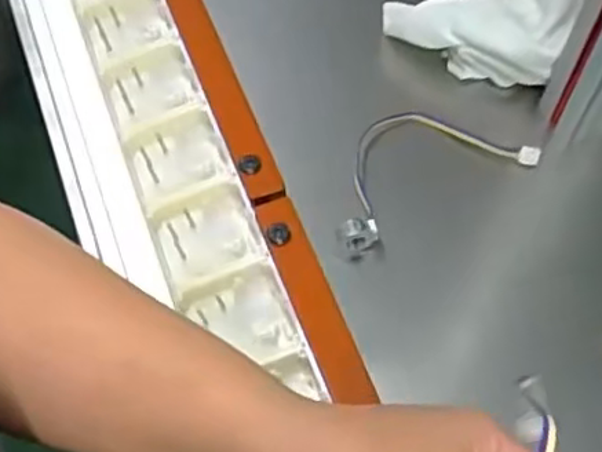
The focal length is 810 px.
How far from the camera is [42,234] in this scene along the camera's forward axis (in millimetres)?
334

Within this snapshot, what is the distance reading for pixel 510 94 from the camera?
63.7 centimetres

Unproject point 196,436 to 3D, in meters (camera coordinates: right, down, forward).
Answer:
(-0.037, 0.075, 0.290)

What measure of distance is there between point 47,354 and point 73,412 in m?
0.025

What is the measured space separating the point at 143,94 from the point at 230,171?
8.8 cm

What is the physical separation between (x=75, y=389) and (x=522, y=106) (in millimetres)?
453

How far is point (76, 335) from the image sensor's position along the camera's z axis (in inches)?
11.65

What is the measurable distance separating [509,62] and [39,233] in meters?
0.397

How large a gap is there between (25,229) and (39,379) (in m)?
0.068

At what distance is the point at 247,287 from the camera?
405 mm

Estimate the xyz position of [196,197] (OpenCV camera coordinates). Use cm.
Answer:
(-5.4, -1.5, 42.1)

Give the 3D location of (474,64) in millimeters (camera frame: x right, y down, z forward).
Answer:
(131, -123, 623)

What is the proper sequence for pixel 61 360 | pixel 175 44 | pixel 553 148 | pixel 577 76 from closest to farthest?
pixel 61 360 → pixel 175 44 → pixel 577 76 → pixel 553 148

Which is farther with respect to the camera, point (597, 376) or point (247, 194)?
point (597, 376)

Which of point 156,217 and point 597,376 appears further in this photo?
point 597,376

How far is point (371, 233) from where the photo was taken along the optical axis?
554mm

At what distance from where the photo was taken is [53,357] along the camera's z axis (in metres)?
0.293

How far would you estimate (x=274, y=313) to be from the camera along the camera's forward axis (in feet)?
1.331

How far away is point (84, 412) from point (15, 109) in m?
1.435

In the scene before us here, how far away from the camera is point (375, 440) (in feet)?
0.916

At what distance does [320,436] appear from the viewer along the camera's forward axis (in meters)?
0.279

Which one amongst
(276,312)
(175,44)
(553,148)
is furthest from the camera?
(553,148)

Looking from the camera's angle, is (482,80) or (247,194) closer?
(247,194)
